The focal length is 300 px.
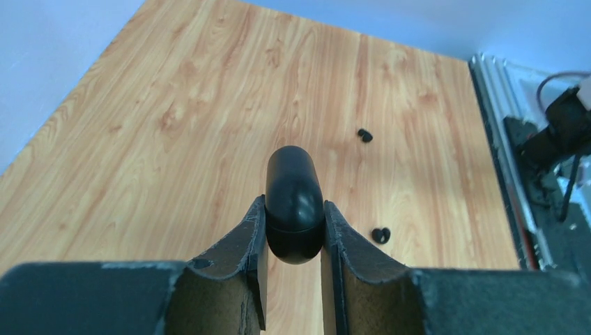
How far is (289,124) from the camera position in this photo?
0.496 metres

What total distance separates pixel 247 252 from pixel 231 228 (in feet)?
1.035

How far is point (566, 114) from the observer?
0.458 meters

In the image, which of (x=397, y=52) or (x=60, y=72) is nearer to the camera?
(x=60, y=72)

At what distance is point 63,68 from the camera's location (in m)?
0.426

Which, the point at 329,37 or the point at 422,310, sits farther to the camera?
the point at 329,37

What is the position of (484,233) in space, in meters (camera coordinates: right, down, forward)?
(0.280, 0.096, 0.456)

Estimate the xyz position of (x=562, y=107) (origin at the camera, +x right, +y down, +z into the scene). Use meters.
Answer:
(0.407, -0.099, 0.464)

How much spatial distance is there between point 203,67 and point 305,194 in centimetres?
48.4

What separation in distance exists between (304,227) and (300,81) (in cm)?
48.0

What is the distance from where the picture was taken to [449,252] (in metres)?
0.428

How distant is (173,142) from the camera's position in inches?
17.19

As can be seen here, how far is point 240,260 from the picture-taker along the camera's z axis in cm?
7.7

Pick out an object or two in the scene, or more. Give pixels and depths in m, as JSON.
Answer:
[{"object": "black pill-shaped case", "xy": [293, 175], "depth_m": 0.124}]

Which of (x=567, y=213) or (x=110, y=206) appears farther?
(x=567, y=213)

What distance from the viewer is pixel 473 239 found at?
17.61 inches

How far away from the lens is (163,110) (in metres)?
0.462

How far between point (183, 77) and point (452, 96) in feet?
1.719
